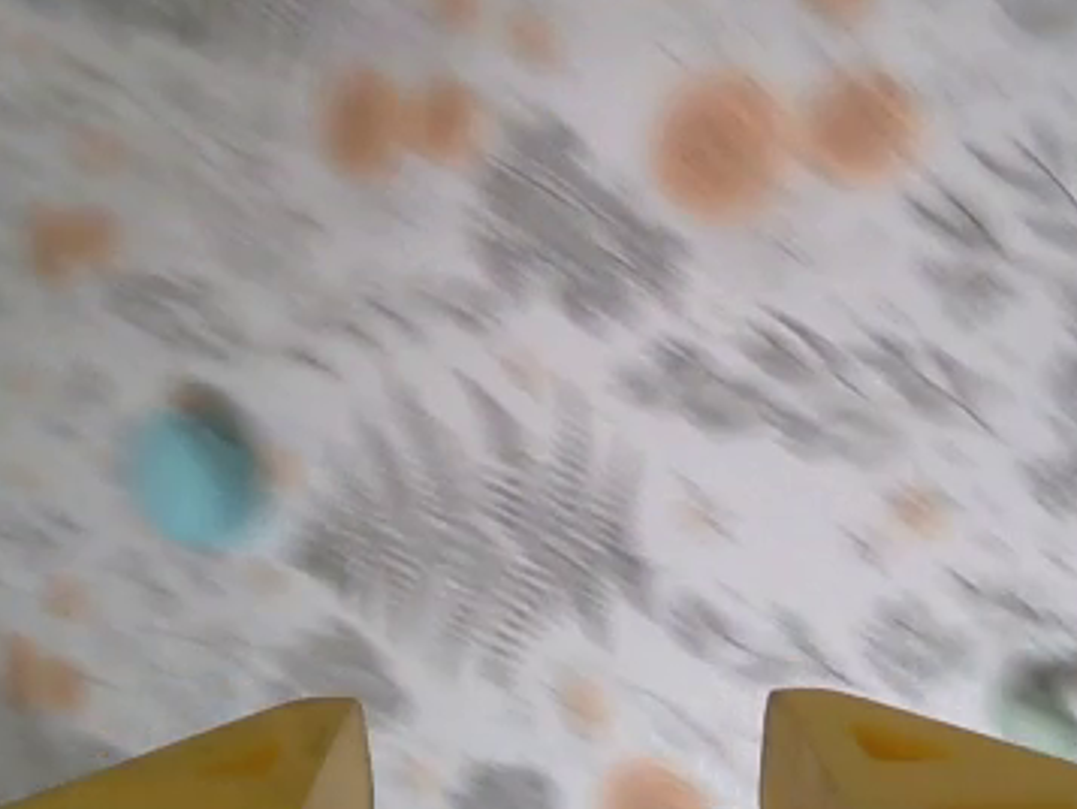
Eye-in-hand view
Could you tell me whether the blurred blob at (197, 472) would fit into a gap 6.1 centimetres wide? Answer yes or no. yes
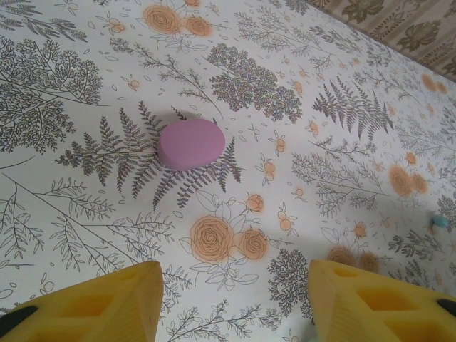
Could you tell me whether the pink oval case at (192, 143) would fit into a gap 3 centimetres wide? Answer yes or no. no
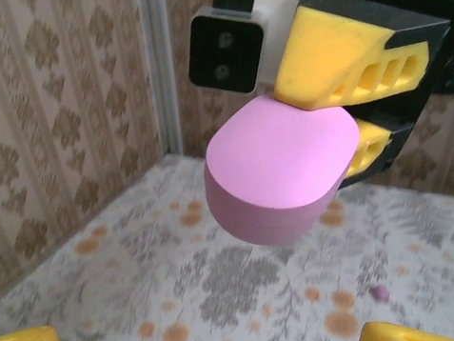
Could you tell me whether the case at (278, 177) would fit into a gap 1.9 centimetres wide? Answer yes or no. no
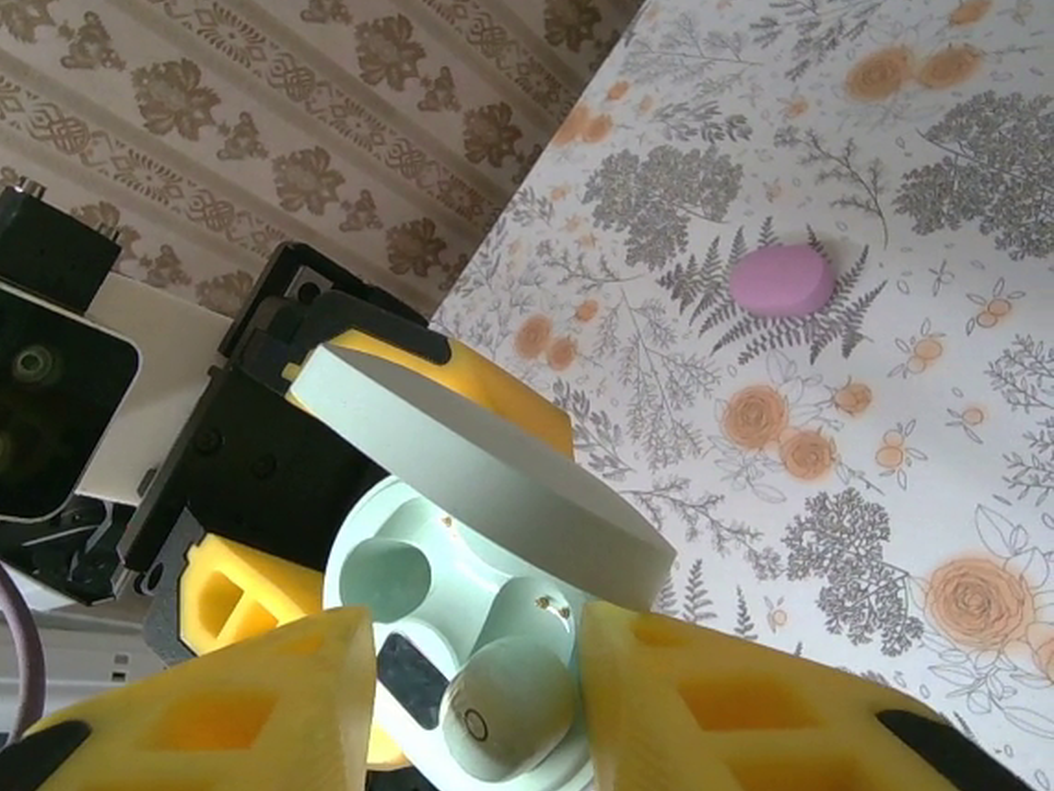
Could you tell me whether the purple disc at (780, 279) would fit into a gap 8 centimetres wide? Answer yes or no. yes
